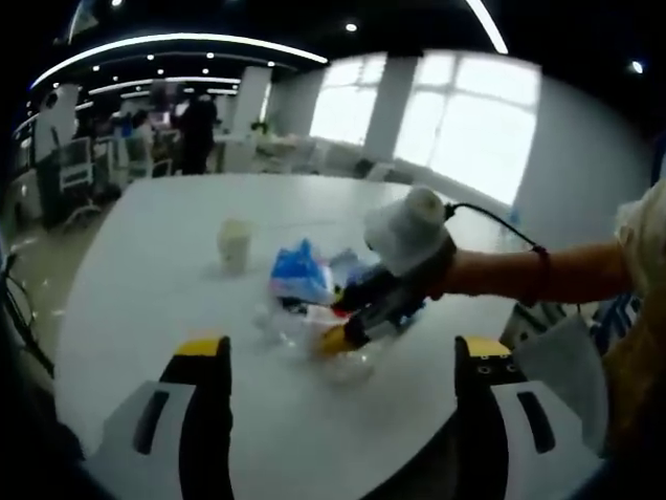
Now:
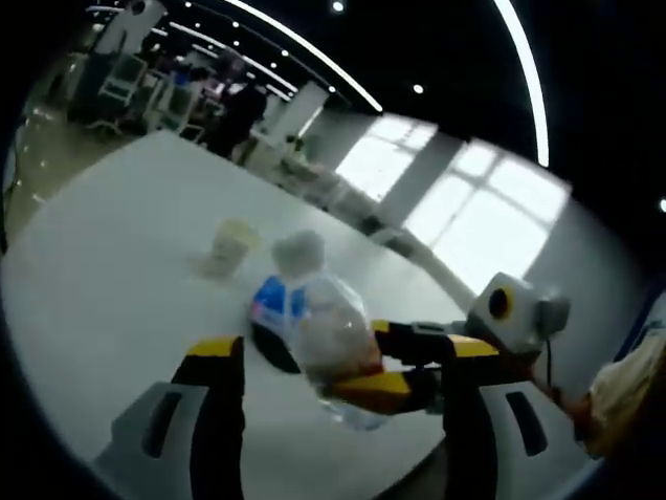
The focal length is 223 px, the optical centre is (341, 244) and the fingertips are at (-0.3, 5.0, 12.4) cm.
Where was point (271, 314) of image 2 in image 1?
[291, 282]
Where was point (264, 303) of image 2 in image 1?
[281, 275]
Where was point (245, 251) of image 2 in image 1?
[247, 241]
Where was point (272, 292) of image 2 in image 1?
[286, 263]
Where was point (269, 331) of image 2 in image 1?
[293, 298]
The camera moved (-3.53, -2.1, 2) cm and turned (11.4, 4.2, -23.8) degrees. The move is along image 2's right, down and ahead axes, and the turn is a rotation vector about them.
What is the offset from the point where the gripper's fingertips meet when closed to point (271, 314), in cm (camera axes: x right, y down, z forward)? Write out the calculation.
Same point in image 1: (291, 282)
Lens distortion: too large to triangulate
Depth by eye: about 28.9 cm
Right of the camera: about -9.7 cm
Down from the camera: about 9.8 cm
Offset = (right, down, depth) - fingertips = (-9.7, 9.8, 28.9) - (-0.3, 5.0, 12.4) = (-9.4, 4.8, 16.5) cm
If I closed now, would that point be between the fingertips? no
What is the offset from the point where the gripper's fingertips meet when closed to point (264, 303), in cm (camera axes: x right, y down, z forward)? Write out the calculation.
Same point in image 1: (281, 275)
Lens distortion: too large to triangulate
Depth by eye: about 30.4 cm
Right of the camera: about -11.2 cm
Down from the camera: about 8.6 cm
Offset = (right, down, depth) - fingertips = (-11.2, 8.6, 30.4) - (-0.3, 5.0, 12.4) = (-10.9, 3.6, 18.0) cm
If I closed now, would that point be between the fingertips? no
